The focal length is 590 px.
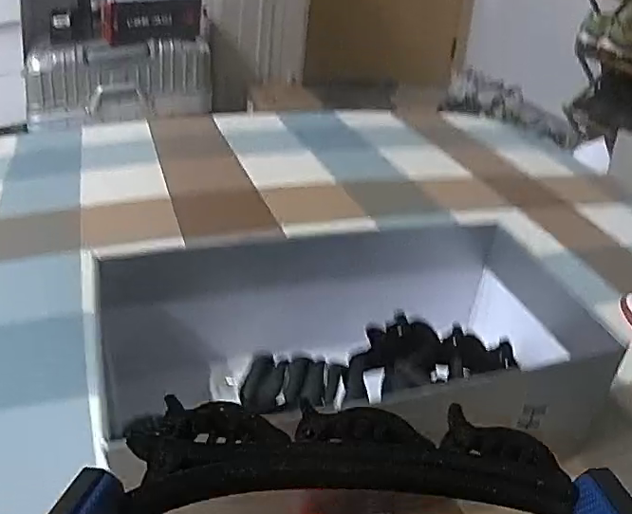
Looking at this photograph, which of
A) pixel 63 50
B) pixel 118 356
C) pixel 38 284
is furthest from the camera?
pixel 63 50

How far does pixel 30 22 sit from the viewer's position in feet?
4.789

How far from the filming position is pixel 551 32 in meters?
1.943

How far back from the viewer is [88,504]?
0.302 feet

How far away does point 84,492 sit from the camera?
0.095 m

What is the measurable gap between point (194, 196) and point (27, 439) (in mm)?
232

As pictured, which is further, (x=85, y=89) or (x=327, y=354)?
(x=85, y=89)

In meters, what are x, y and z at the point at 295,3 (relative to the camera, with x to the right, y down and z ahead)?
(-0.066, -0.746, 1.600)

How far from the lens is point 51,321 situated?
0.909 feet

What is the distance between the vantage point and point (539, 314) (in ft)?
0.796

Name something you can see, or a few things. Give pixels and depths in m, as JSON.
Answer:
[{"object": "grey box", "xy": [573, 419], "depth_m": 0.205}, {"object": "checked cloth", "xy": [13, 335], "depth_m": 0.264}, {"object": "black hair clip", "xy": [345, 463], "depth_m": 0.108}]

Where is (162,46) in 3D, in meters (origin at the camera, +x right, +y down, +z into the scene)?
(-0.375, -0.519, 1.335)

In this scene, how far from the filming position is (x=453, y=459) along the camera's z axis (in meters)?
0.107

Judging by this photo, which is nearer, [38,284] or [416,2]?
[38,284]

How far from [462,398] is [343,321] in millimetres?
101

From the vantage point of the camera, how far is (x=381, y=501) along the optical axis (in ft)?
0.613

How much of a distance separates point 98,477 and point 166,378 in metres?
0.146

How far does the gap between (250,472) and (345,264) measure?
0.495 feet
